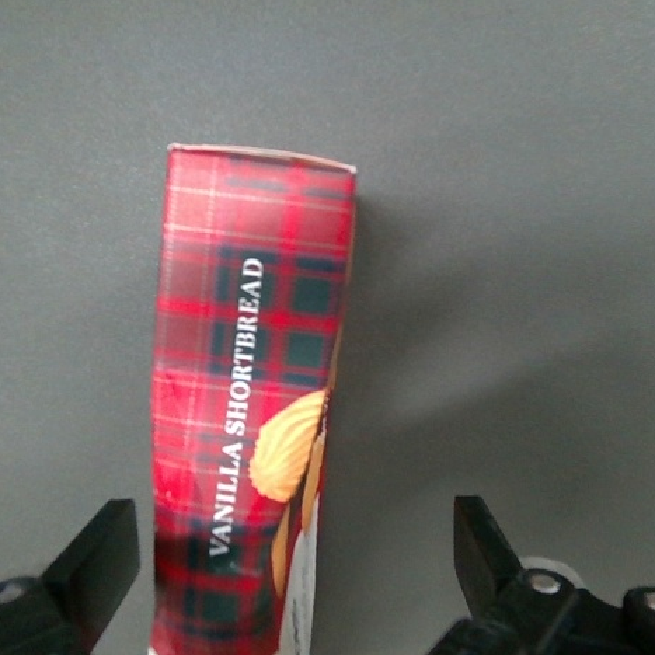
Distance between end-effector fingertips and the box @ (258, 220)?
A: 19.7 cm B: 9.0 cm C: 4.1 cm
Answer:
B
